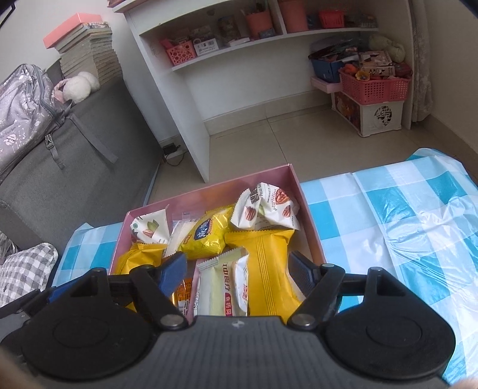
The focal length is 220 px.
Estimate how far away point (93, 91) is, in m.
0.604
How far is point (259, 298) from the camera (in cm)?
17.4
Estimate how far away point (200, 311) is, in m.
0.174
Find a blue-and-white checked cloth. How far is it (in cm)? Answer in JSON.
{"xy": [407, 217], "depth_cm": 21.2}
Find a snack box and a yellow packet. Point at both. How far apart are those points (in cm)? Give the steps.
Snack box: pixel (224, 193), depth ≈ 29.6 cm
Yellow packet: pixel (205, 241), depth ≈ 22.7 cm
Difference in the image plane ≈ 5.4 cm
Depth difference = 29.6 − 22.7 = 6.9 cm
Straight-line distance = √(difference in the image plane² + depth difference²) = √(5.4² + 6.9²) = 8.8 cm
